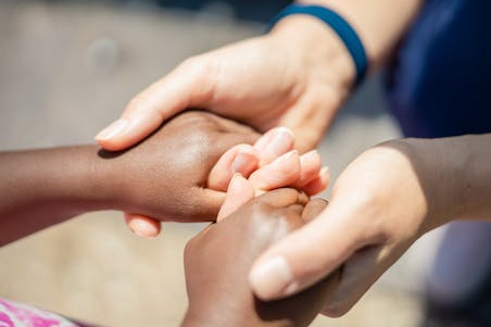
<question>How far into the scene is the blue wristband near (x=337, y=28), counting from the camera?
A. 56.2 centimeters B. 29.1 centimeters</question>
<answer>A. 56.2 centimeters</answer>
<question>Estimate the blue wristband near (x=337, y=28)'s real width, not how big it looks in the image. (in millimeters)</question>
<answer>10 millimeters</answer>
